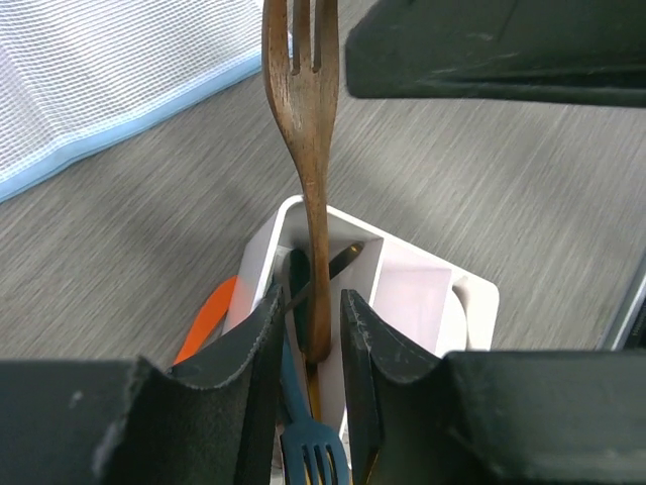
the spot at (48, 278) distance from lens: 0.224 metres
the spot at (533, 52) depth value: 0.076 metres
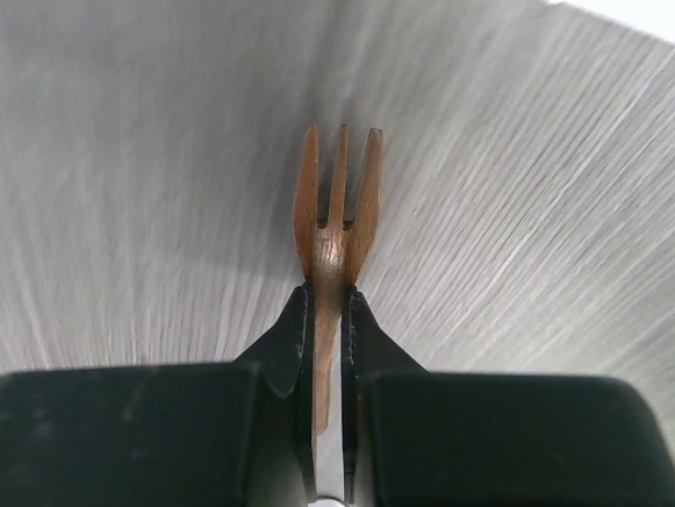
the spot at (137, 14) distance from lens: 0.098 metres
the spot at (583, 70) depth value: 0.104 metres
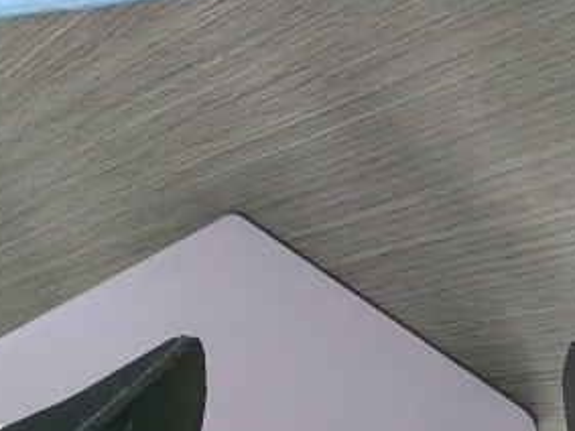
the spot at (126, 275) distance from lens: 0.267 metres
the spot at (378, 354) depth value: 0.264 metres
